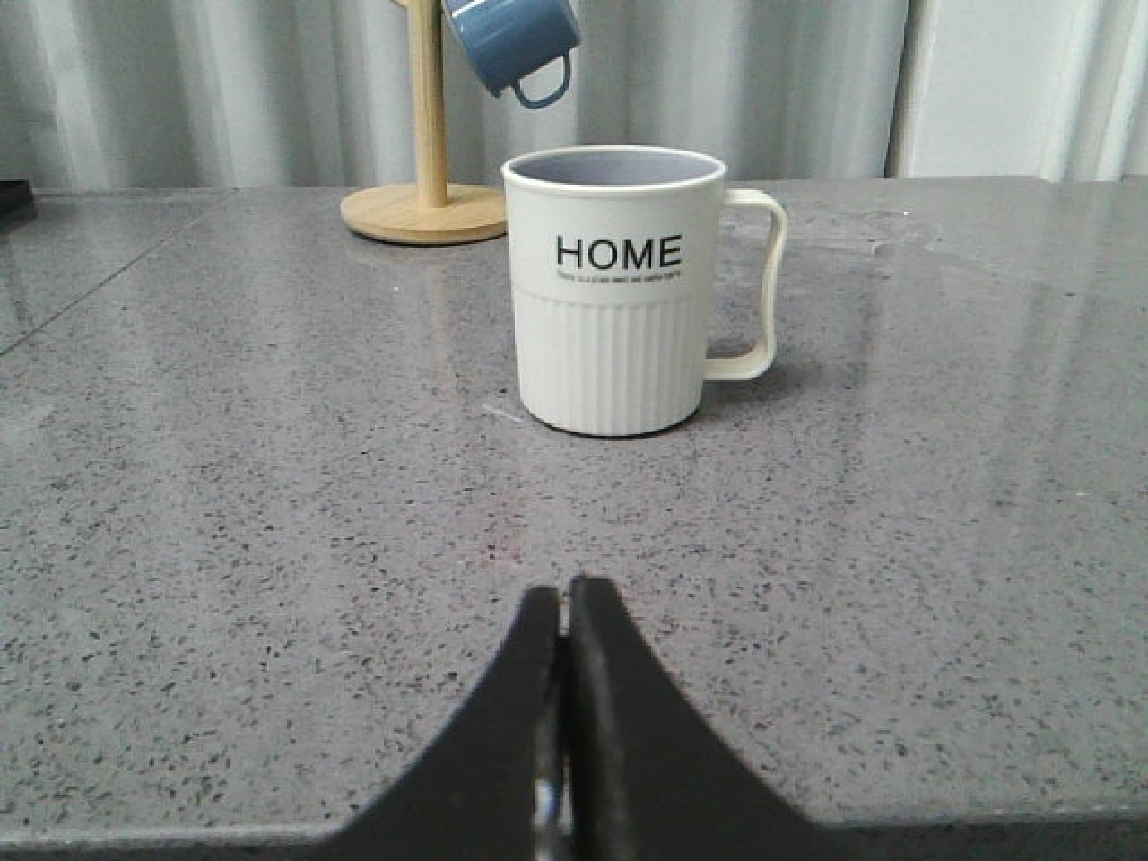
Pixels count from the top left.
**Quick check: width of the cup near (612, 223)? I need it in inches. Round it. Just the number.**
4

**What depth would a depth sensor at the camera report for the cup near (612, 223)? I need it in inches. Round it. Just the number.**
12

